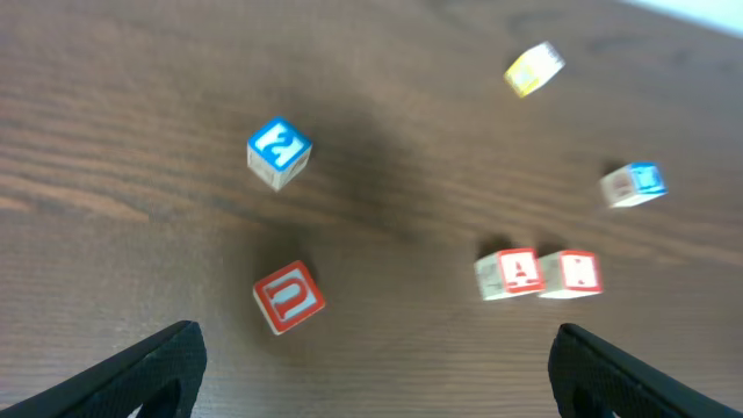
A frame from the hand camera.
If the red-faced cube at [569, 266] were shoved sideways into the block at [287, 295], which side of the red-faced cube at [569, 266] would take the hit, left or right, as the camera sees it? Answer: left
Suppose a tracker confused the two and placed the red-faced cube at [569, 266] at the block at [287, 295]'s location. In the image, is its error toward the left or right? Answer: left
